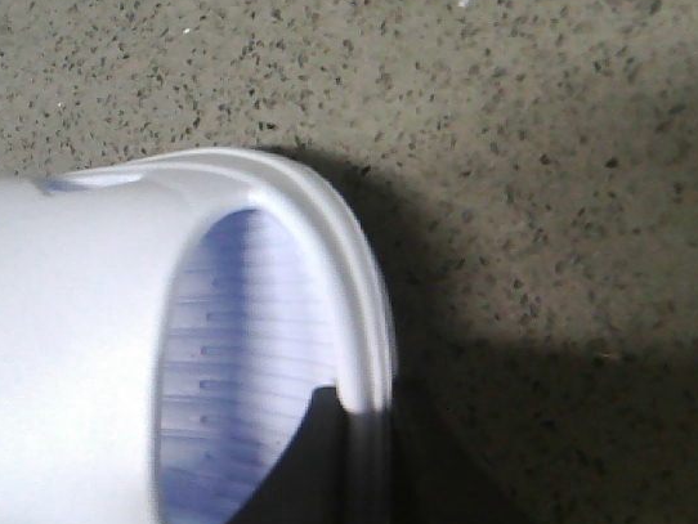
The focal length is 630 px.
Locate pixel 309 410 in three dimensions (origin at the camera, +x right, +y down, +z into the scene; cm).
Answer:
(-0.6, 2.4, 10.3)

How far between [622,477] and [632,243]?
48 millimetres

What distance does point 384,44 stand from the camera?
0.541 ft

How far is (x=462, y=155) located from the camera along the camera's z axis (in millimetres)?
151

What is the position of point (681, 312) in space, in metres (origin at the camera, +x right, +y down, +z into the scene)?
(0.067, 0.010, 0.125)

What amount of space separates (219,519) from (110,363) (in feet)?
0.141

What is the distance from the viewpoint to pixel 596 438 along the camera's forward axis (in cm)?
13.0

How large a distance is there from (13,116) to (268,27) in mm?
112

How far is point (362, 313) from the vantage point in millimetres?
113

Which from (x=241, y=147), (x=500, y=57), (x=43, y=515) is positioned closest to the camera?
(x=43, y=515)

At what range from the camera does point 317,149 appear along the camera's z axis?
17.1cm

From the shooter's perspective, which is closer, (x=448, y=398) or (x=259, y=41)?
(x=448, y=398)

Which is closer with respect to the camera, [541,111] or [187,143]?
[541,111]

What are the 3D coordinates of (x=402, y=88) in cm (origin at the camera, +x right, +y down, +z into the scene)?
(1.4, -4.4, 16.1)

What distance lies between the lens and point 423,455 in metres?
0.086

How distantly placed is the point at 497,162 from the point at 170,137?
4.10 inches

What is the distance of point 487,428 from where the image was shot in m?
0.141

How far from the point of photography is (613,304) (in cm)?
13.2

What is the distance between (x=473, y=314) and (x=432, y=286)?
0.012 meters

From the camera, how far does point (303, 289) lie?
14.0 cm

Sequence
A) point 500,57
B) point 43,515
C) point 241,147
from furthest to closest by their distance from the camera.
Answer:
point 241,147, point 500,57, point 43,515

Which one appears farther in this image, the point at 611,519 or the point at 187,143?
the point at 187,143
